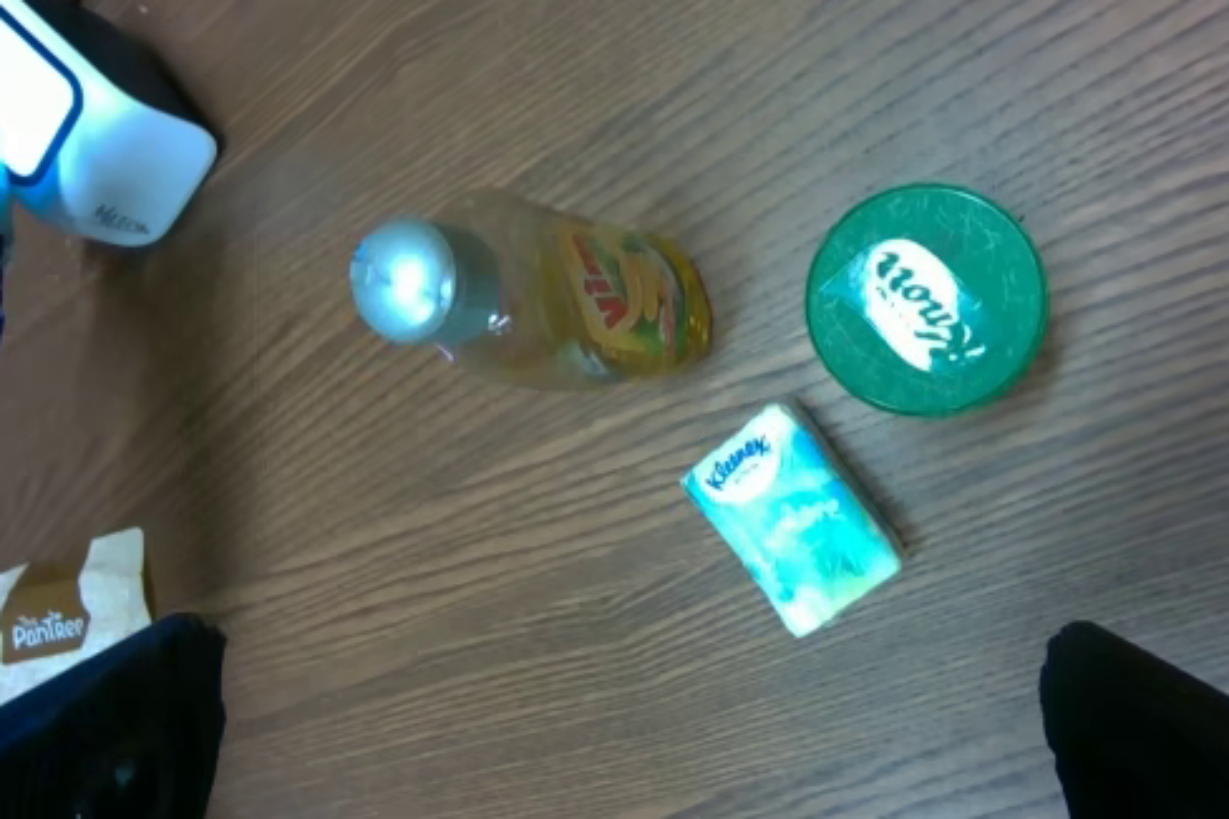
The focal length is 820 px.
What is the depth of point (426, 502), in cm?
39.9
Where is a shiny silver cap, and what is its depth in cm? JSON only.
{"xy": [426, 298], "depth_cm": 19.7}
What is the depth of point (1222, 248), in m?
0.27
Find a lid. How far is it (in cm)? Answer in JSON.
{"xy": [925, 286], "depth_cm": 22.3}
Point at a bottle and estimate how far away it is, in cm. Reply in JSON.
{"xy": [555, 301], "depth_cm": 23.0}
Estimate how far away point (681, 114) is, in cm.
34.2
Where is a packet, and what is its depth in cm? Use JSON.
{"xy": [779, 500], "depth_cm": 29.9}
